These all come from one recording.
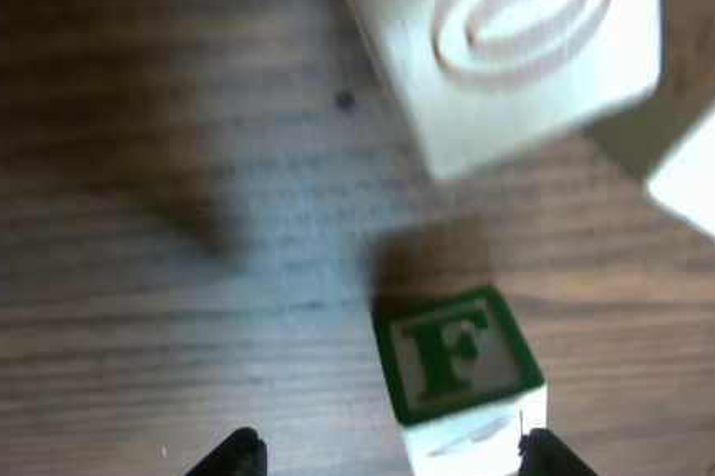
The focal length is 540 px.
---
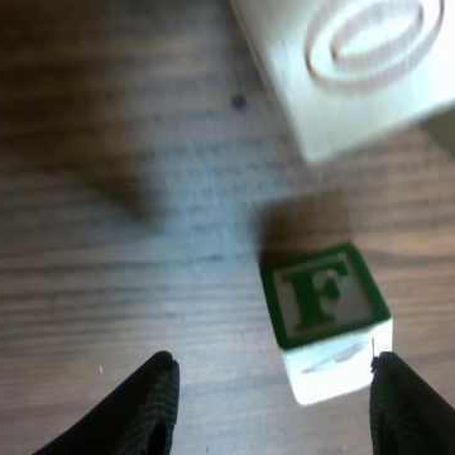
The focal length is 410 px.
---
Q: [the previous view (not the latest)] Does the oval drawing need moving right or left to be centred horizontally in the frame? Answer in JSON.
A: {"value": "left"}
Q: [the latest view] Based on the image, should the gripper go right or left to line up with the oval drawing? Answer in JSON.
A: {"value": "right"}
